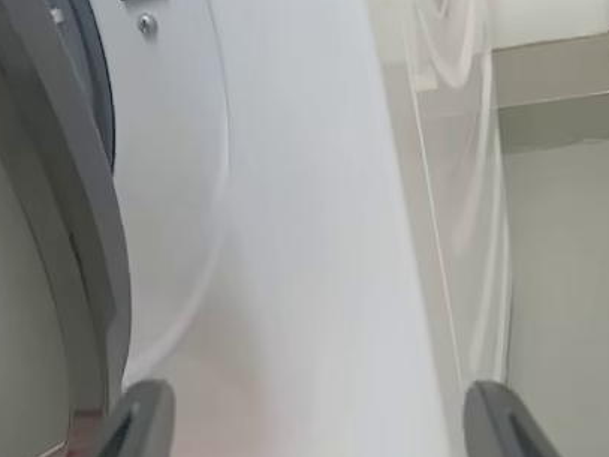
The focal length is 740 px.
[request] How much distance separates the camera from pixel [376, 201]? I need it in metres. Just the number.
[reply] 0.332
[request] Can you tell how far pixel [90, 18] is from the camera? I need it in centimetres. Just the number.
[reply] 34.1
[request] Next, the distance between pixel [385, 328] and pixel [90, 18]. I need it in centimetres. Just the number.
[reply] 19.7
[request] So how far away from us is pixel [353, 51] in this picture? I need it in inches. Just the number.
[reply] 11.9
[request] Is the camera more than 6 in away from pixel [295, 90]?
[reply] yes
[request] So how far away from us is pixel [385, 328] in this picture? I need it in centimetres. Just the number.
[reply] 36.8
